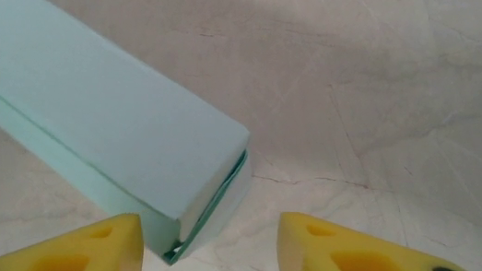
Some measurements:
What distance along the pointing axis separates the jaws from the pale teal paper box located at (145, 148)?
0.027 m.
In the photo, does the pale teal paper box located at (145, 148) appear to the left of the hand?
Yes.
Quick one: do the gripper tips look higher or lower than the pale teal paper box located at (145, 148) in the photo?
Lower.
